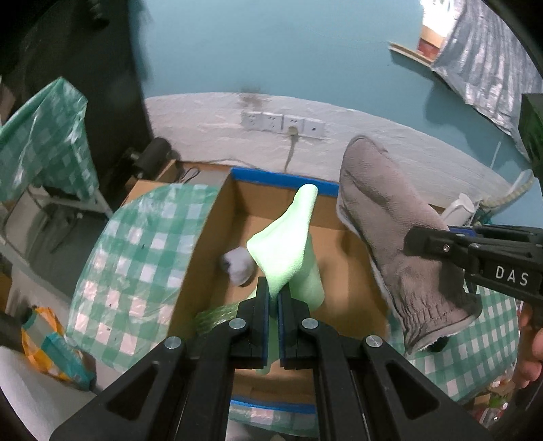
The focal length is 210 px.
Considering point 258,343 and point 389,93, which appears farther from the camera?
point 389,93

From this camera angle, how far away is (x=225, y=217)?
0.33 meters

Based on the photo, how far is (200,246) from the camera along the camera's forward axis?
0.814 ft

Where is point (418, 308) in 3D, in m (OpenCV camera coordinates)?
(0.119, 0.064, 0.127)

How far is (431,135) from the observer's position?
2.060 feet

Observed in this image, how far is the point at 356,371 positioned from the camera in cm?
6.1

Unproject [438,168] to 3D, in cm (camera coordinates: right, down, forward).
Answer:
(82.6, -29.3, 74.0)

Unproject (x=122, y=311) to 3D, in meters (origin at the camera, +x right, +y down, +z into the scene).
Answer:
(-0.259, 0.147, 0.276)

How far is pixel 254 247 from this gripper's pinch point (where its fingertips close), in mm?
26

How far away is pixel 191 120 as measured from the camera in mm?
817

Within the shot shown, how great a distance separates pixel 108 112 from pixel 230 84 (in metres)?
0.52

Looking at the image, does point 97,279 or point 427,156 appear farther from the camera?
point 427,156

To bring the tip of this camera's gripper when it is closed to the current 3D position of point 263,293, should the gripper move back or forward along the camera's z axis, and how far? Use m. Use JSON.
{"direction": "back", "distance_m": 0.025}

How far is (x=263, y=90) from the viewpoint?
2.201 ft

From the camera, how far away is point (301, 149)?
864 mm

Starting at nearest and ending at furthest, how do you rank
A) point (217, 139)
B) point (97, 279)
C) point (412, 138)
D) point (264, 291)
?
point (264, 291) → point (97, 279) → point (412, 138) → point (217, 139)

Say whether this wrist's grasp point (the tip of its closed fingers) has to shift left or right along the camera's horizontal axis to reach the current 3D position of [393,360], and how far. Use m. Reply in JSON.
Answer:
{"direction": "right", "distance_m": 0.043}

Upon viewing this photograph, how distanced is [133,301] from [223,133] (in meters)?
0.80

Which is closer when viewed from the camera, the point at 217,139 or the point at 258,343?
the point at 258,343

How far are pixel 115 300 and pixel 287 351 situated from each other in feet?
1.21

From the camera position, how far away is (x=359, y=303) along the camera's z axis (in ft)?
1.01

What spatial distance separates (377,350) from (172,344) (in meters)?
0.07

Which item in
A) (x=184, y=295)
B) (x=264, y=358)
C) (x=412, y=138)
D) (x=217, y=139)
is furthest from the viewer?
(x=217, y=139)

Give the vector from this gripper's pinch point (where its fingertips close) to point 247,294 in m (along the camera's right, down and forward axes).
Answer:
(-0.035, 0.069, 0.184)

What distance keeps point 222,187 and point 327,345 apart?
0.869 feet

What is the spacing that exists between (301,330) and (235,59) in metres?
0.84

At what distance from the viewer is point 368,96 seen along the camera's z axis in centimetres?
60.0
